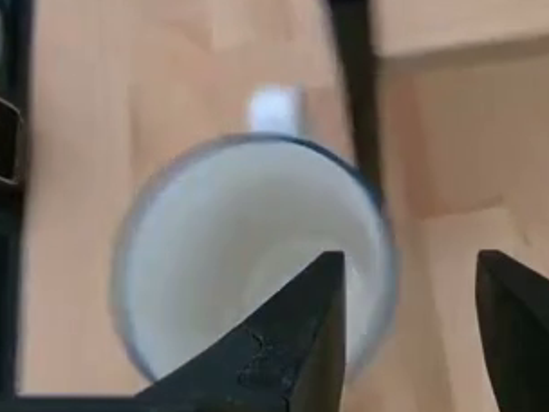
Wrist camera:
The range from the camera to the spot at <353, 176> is 6.9 inches.
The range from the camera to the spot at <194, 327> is 7.5 inches.
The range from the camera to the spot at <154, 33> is 13.1 inches.
